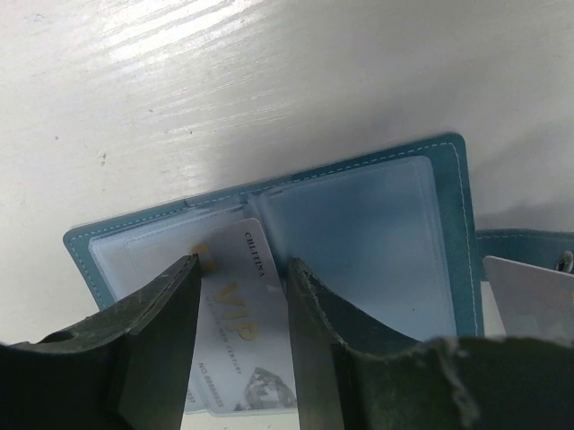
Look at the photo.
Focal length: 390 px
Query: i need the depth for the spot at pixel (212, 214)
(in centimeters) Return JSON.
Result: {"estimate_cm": 14.4}
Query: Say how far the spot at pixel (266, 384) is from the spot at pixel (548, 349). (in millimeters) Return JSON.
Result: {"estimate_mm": 152}
